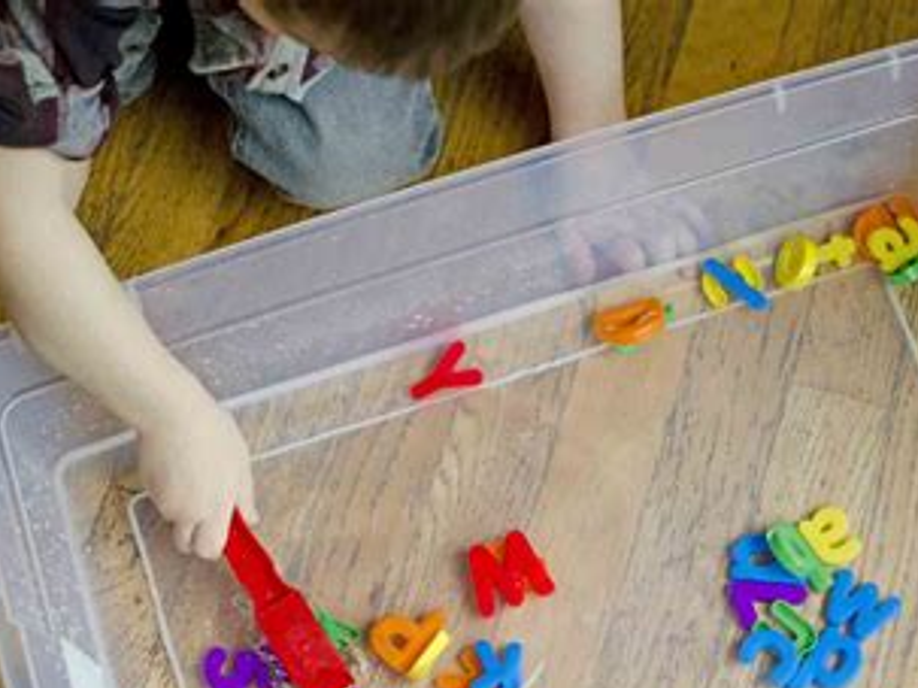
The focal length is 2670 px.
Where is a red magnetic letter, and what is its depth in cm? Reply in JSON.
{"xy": [507, 574], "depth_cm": 145.2}
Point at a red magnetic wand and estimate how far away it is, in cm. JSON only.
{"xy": [289, 628], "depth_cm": 141.7}
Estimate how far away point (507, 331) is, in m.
1.517
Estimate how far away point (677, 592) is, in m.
1.460
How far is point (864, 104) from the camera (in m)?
1.478
